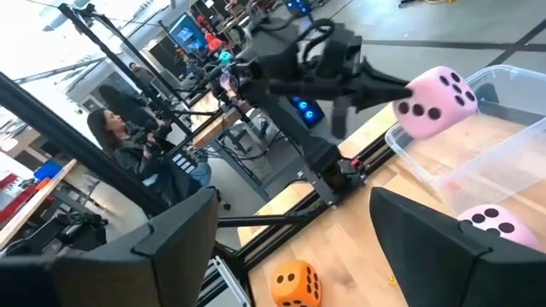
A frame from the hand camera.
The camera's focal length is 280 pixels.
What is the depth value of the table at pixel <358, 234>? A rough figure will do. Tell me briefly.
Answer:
The table at pixel <358, 234> appears at a camera distance of 2 ft.
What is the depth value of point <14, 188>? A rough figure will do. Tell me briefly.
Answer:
Point <14, 188> appears at a camera distance of 14 ft.
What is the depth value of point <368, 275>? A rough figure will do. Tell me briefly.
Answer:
Point <368, 275> appears at a camera distance of 2 ft.
